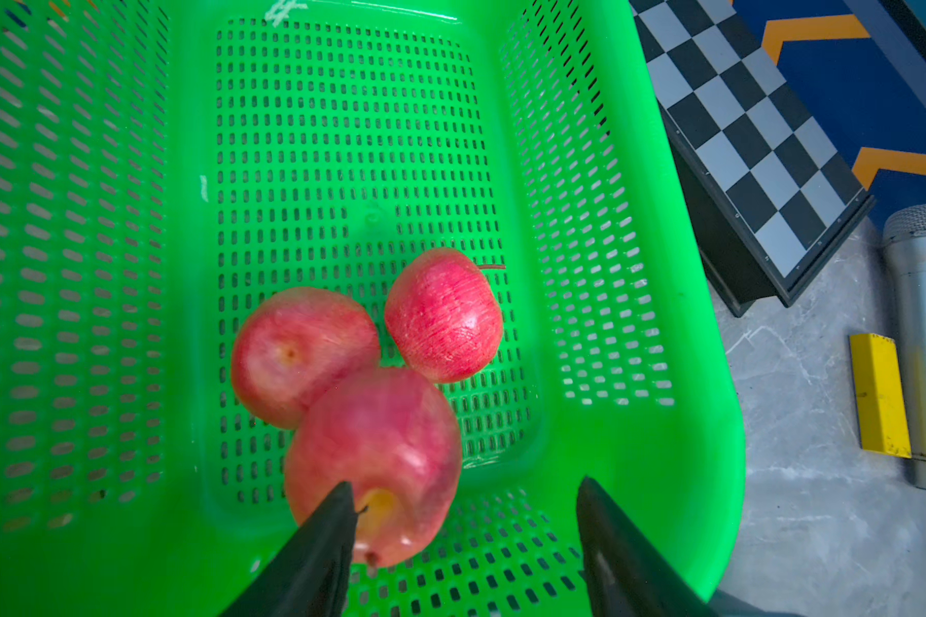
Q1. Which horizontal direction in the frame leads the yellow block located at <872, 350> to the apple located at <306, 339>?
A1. Left.

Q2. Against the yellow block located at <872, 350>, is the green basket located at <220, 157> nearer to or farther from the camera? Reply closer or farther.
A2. Closer.

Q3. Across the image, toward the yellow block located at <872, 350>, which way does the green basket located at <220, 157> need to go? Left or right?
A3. Right.

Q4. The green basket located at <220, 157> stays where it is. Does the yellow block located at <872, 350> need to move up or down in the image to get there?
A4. Up.

